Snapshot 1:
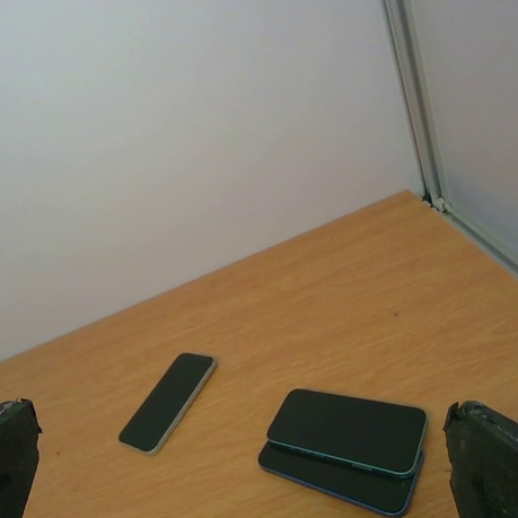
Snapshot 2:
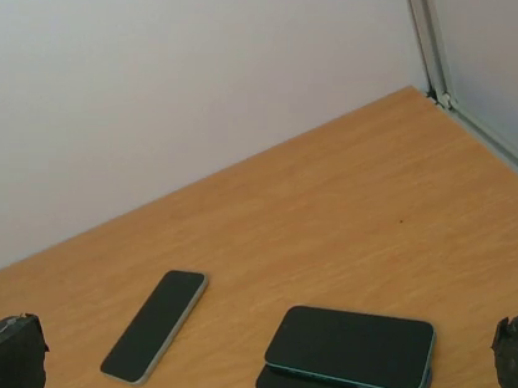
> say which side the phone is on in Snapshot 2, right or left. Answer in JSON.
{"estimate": "left"}
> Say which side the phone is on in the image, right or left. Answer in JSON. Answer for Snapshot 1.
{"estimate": "left"}
